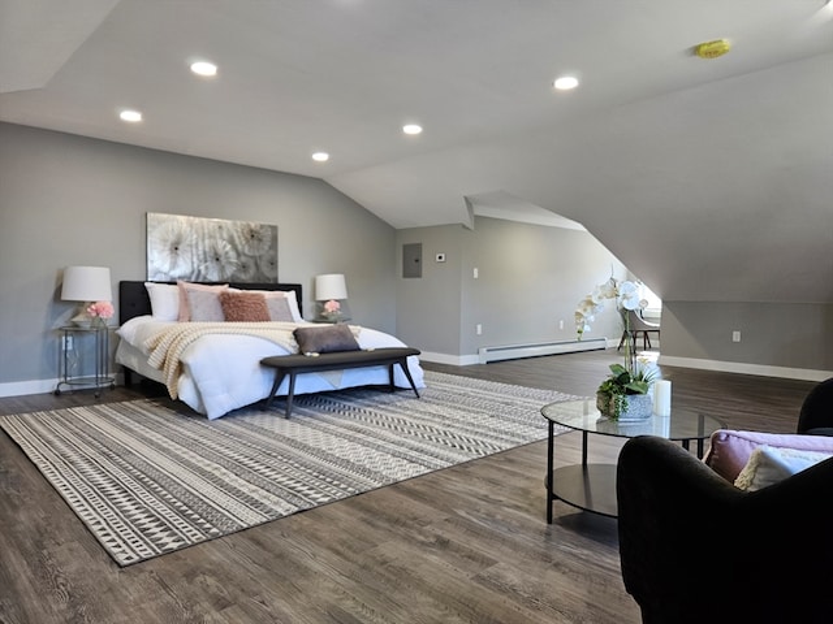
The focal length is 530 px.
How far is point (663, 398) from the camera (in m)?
2.342
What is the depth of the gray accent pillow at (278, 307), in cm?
552.7
